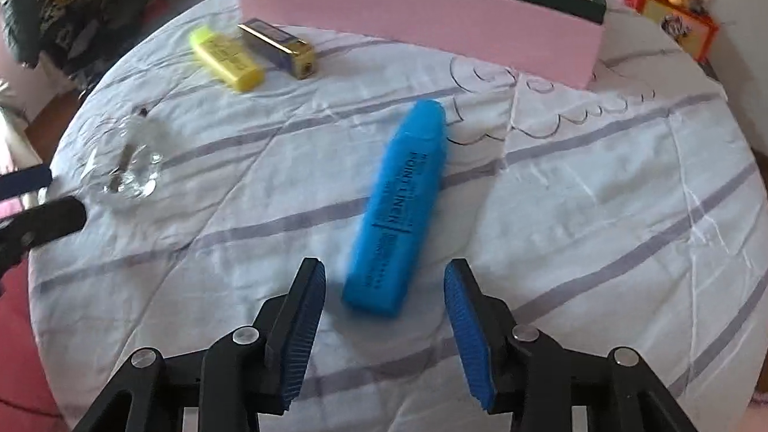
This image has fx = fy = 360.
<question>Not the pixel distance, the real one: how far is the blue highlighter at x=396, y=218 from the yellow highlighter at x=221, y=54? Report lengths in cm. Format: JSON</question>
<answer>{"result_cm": 17.6}</answer>
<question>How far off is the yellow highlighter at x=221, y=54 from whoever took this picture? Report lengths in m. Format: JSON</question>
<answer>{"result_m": 0.214}</answer>
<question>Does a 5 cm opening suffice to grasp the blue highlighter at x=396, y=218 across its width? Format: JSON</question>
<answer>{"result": true}</answer>
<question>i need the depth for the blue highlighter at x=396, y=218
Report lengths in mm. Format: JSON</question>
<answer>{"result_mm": 125}</answer>
